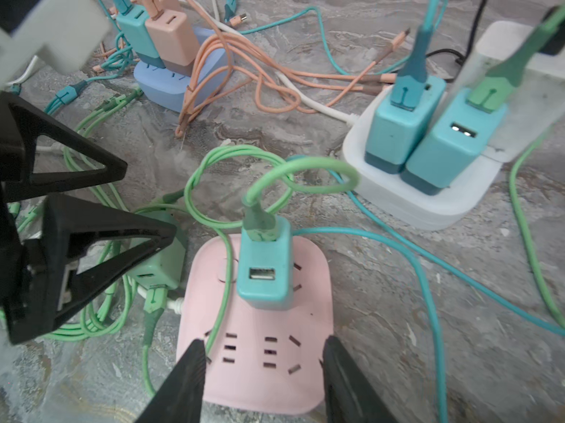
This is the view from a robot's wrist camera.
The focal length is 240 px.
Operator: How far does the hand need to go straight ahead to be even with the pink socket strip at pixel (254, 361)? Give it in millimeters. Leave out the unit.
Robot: 30
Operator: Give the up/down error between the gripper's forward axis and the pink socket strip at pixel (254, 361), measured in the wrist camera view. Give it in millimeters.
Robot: 51 down
